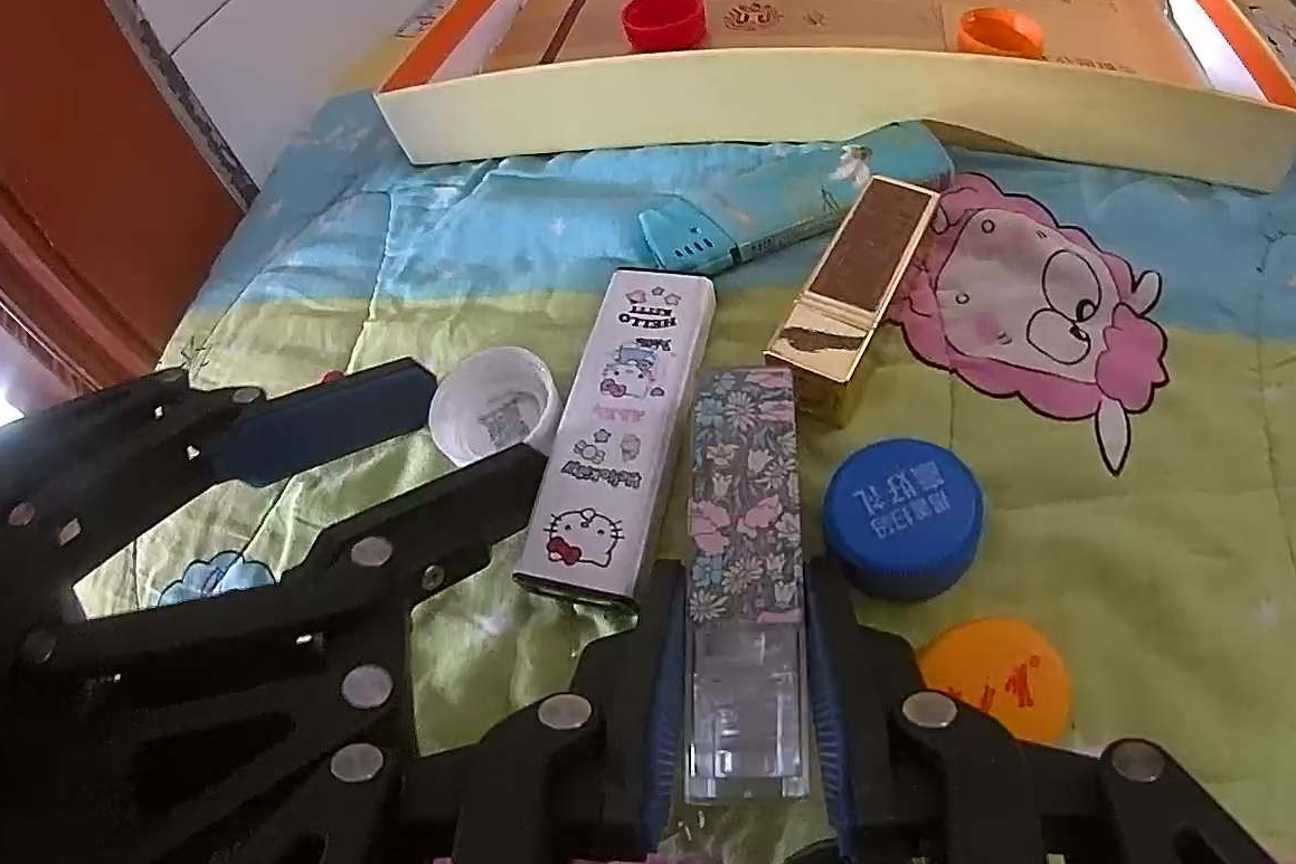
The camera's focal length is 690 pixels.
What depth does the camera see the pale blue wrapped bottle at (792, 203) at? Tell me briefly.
Looks like 17.0 cm.

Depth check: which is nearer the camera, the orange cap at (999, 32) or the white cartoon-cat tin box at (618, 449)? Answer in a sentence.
The white cartoon-cat tin box is the nearer one.

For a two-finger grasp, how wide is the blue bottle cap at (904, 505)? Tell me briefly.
Around 3.0 cm across.

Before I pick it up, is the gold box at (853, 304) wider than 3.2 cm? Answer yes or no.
no

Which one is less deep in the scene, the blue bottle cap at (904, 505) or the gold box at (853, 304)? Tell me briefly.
The blue bottle cap.

